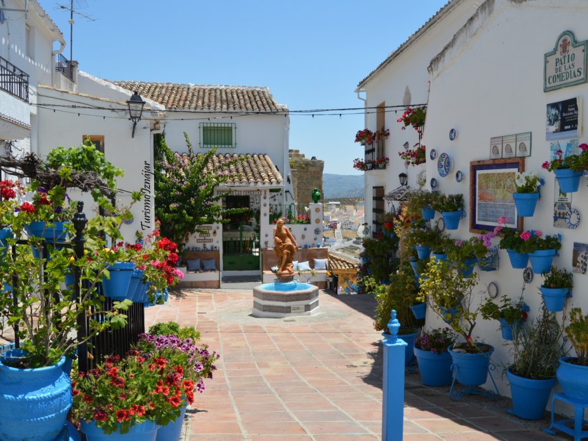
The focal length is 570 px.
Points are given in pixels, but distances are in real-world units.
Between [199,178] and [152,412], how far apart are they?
554 inches

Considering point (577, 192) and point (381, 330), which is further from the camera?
point (381, 330)

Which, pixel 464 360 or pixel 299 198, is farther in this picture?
pixel 299 198

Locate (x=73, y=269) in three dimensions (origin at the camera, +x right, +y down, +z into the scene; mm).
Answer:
(-1510, 335, 3940)

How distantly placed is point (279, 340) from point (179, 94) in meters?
14.1

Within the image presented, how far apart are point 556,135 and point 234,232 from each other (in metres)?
14.1

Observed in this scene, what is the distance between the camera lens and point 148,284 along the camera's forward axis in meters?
5.11

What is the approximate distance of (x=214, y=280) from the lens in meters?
17.4

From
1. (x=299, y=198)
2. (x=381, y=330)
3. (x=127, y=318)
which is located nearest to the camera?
(x=127, y=318)

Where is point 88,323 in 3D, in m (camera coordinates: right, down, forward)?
(-1.51, 0.75, 4.23)

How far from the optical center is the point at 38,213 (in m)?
4.05

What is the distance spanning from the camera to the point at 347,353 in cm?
927

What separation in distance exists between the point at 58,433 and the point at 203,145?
17.4 m

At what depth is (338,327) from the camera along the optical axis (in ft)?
37.3

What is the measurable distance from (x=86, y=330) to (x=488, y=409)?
177 inches

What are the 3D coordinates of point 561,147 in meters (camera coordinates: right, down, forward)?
(2.74, -0.75, 5.84)

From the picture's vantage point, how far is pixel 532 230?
6279 mm

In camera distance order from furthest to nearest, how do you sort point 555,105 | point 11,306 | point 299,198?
point 299,198
point 555,105
point 11,306

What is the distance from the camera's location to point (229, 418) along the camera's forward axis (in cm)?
565

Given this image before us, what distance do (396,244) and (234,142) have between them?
807 centimetres

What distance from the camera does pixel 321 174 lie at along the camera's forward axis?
28.7m

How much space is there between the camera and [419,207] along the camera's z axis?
8484mm

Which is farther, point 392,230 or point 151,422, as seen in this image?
point 392,230
